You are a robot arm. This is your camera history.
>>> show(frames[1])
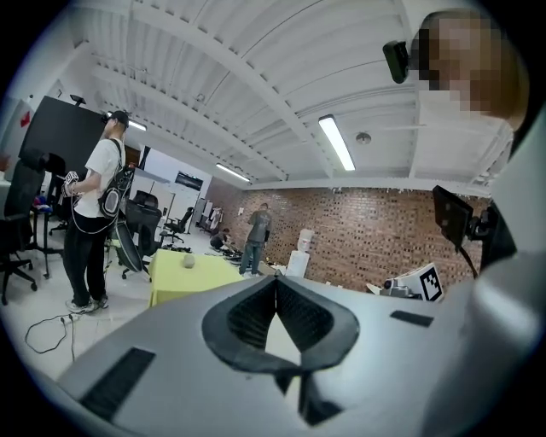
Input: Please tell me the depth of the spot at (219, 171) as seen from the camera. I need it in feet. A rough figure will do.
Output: 14
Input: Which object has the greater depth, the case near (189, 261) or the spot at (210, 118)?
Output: spot at (210, 118)
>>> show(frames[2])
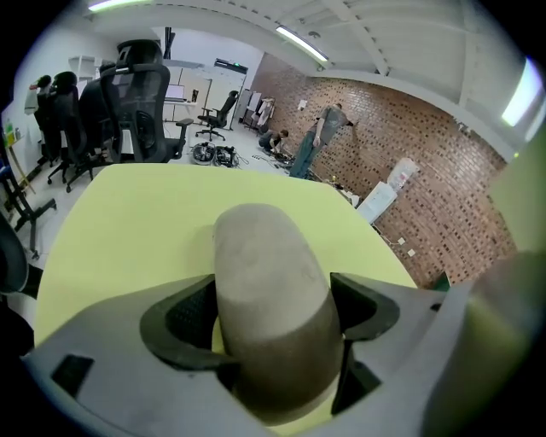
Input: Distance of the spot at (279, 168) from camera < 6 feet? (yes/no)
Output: no
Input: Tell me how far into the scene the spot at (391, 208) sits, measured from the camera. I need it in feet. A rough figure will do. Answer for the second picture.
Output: 5
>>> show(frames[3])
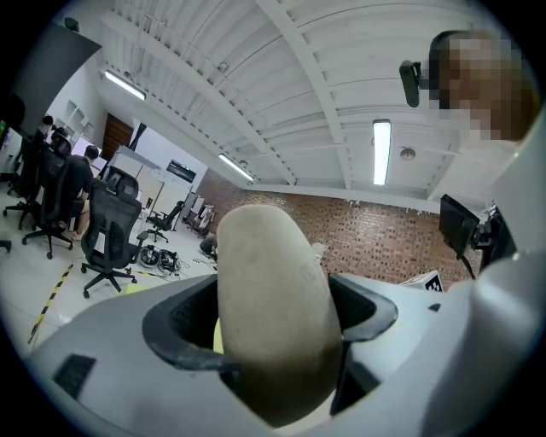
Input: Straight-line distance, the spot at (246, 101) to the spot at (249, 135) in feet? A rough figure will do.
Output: 2
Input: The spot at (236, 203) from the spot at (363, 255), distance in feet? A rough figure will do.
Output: 14
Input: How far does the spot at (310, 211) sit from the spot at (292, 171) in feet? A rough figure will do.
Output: 4
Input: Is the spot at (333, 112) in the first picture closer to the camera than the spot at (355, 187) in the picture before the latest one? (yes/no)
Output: yes
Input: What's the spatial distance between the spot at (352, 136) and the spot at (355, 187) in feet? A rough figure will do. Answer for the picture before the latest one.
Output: 3
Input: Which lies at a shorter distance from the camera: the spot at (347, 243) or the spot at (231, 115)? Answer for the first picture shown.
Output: spot at (231, 115)
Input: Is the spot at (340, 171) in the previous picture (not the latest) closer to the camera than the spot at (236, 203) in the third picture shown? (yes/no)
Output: yes
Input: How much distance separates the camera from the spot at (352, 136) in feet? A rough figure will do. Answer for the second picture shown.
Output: 7
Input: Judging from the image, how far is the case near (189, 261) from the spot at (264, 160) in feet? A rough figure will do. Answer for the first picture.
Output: 10
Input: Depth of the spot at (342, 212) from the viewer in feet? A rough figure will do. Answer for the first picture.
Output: 8
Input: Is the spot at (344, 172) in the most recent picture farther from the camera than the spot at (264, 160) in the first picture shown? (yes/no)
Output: no
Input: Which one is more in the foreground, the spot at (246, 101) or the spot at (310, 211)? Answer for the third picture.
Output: spot at (246, 101)
